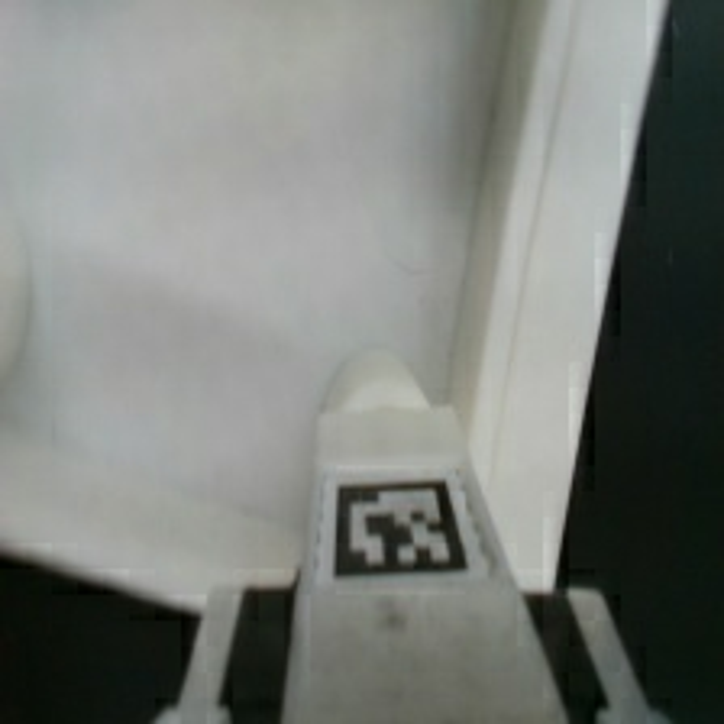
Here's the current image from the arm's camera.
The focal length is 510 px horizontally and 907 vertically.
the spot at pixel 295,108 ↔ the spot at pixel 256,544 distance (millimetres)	68
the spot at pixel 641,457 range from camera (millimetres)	161
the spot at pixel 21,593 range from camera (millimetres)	150
